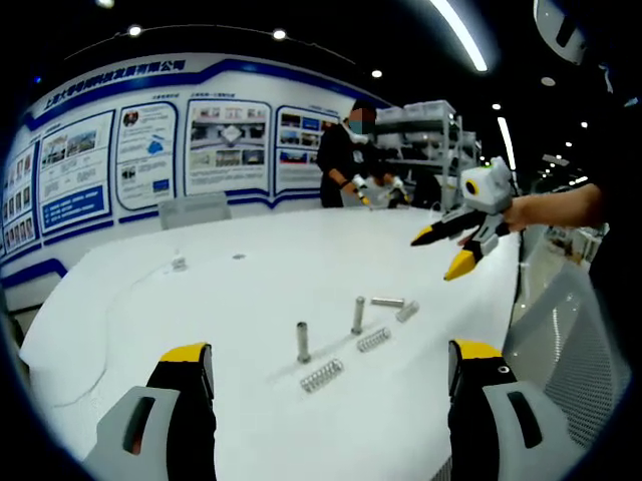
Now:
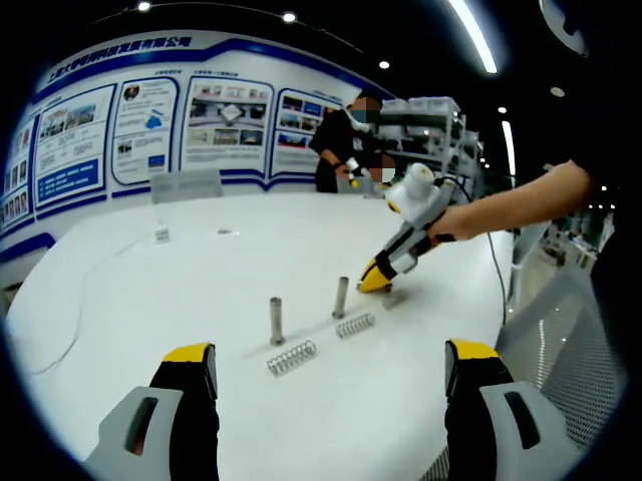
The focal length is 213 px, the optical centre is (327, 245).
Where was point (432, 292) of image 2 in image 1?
[442, 300]
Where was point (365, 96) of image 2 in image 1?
[361, 107]
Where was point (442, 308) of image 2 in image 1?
[453, 315]
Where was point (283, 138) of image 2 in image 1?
[284, 156]
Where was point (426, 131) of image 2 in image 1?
[425, 136]
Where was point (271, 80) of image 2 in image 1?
[267, 98]
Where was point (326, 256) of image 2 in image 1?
[340, 274]
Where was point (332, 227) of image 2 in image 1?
[342, 245]
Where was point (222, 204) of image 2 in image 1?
[233, 228]
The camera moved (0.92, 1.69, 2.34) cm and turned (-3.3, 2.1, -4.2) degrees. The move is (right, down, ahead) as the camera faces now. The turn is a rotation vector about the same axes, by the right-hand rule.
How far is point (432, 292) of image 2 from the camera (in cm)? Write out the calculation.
Same point in image 1: (442, 300)
Lens distortion: too large to triangulate
Estimated depth ≈ 34.6 cm
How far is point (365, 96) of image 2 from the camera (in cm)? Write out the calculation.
Same point in image 1: (361, 107)
Lens distortion: too large to triangulate
Estimated depth ≈ 119.1 cm
